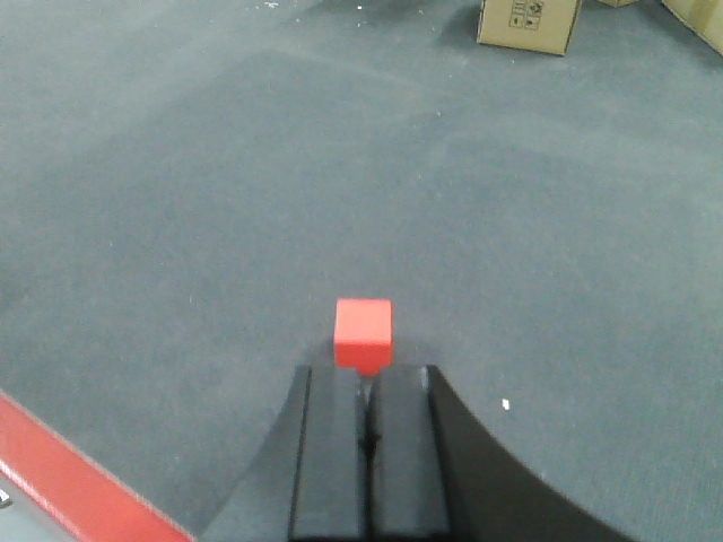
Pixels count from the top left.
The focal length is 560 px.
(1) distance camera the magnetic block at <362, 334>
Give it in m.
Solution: 0.347 m
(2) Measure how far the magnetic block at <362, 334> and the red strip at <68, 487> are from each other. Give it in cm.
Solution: 18.3 cm
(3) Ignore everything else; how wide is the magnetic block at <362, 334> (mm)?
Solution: 36 mm
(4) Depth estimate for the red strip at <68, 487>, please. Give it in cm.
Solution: 30.9 cm
